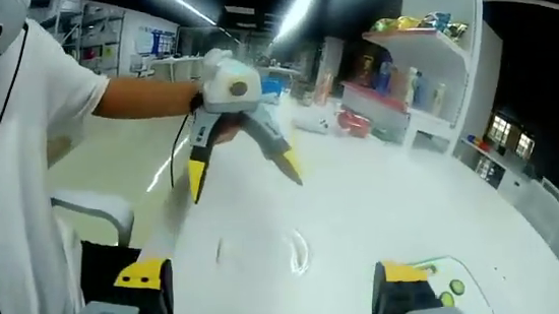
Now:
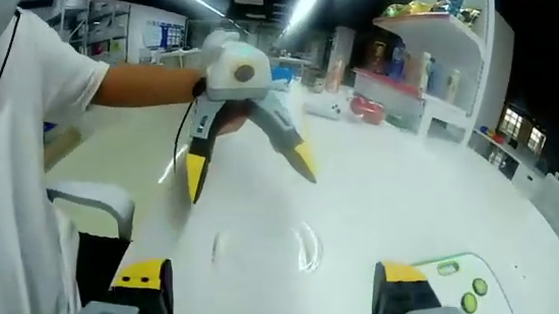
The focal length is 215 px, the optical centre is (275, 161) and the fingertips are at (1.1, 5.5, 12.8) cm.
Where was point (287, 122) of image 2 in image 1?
[276, 131]
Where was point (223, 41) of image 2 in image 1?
[218, 59]
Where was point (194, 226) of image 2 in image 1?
[192, 228]
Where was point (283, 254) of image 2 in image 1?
[277, 257]
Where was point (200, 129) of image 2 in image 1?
[199, 138]
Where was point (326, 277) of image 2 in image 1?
[317, 279]
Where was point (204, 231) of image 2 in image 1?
[204, 233]
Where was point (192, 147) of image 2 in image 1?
[192, 155]
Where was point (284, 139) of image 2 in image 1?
[273, 147]
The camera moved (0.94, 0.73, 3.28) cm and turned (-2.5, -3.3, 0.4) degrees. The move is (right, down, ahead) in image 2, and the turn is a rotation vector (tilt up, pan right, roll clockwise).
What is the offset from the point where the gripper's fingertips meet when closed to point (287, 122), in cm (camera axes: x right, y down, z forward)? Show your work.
In image 1: (276, 131)
Lens distortion: small
Corrected for the turn = (276, 131) rotated by (2.5, 3.3, -0.4) degrees = (288, 121)
Parallax in x = 288 - 287 = 1 px, too small to triangulate
Depth by eye ~ 26.1 cm
Right of the camera = (x - centre x) * depth / focal length = (287 - 275) * 26.1 / 215 = 1.5 cm
Down from the camera = (y - centre y) * depth / focal length = (122 - 161) * 26.1 / 215 = -4.7 cm
From the fingertips = (right, down, depth) - fingertips = (1.5, -4.7, 26.1) - (1.1, 5.5, 12.8) = (0.4, -10.2, 13.3) cm
Between the fingers? no
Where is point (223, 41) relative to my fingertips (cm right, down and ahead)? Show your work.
In image 1: (218, 59)
Lens distortion: too large to triangulate
Depth by eye ~ 21.3 cm
Right of the camera ~ -6.0 cm
Down from the camera ~ -13.8 cm
From the fingertips = (right, down, depth) - fingertips = (-6.0, -13.8, 21.3) - (1.1, 5.5, 12.8) = (-7.1, -19.3, 8.5) cm
Between the fingers? no
